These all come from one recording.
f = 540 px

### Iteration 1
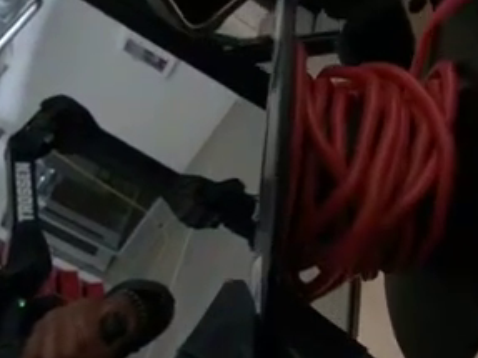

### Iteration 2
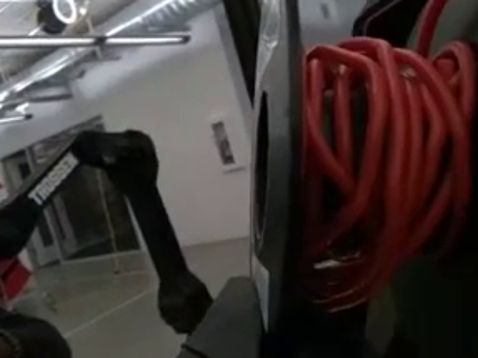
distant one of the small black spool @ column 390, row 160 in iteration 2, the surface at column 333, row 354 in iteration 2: the small black spool @ column 390, row 160 in iteration 2
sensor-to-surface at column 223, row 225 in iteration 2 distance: 566.2 centimeters
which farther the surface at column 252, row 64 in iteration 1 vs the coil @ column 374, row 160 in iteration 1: the surface at column 252, row 64 in iteration 1
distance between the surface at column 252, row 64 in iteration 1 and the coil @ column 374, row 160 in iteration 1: 56.9 centimeters
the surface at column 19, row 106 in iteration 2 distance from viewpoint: 561.1 centimeters
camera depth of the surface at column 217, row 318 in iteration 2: 8.3 centimeters
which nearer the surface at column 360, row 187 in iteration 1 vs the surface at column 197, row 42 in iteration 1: the surface at column 360, row 187 in iteration 1
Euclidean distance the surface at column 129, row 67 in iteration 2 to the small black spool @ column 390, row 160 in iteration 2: 583.7 centimeters
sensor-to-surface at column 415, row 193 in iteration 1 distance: 11.2 centimeters
